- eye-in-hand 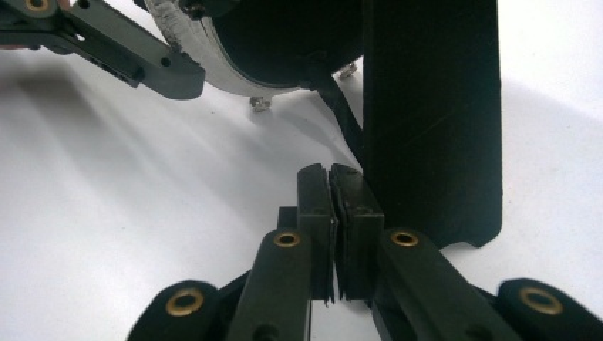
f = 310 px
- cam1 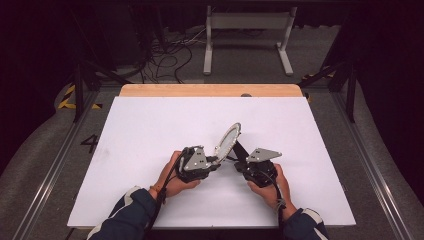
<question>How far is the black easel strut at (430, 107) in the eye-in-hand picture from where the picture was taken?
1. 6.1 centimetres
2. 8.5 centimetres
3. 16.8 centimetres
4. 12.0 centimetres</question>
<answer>2</answer>
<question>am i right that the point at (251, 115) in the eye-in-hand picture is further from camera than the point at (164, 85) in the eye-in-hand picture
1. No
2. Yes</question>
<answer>2</answer>
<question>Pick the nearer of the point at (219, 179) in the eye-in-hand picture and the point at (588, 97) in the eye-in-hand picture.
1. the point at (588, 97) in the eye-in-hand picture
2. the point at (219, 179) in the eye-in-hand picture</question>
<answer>2</answer>
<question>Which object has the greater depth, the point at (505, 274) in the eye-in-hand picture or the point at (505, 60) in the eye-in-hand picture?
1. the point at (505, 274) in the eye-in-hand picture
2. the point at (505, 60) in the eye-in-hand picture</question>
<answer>2</answer>
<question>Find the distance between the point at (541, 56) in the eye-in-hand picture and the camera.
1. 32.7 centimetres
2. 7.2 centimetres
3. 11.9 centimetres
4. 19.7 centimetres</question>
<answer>4</answer>
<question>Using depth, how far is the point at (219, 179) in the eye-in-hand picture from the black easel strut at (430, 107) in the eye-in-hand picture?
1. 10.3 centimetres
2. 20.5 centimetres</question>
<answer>1</answer>
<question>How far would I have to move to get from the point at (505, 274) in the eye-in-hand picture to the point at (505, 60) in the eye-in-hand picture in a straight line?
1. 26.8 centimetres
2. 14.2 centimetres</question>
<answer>2</answer>
